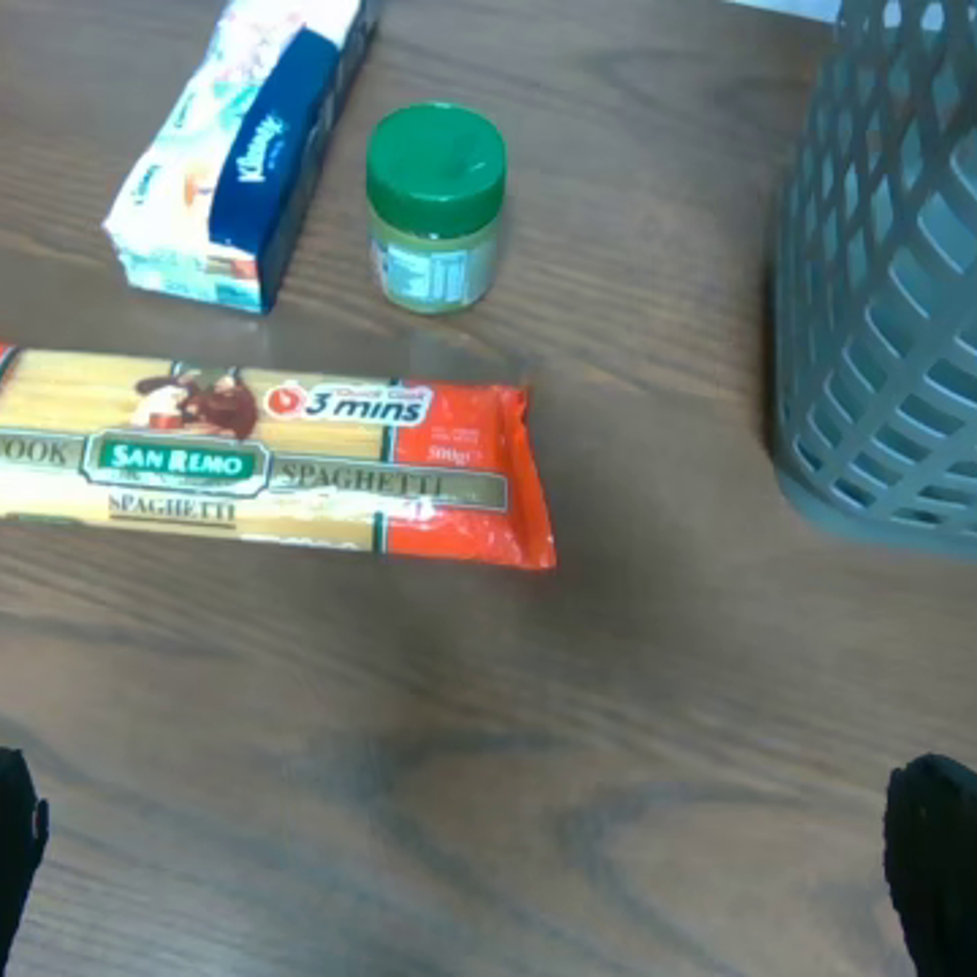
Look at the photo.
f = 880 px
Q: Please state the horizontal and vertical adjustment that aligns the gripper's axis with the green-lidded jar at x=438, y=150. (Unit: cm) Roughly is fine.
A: left 1, then up 3
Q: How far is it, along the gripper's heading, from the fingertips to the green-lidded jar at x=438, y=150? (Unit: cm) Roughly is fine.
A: 36
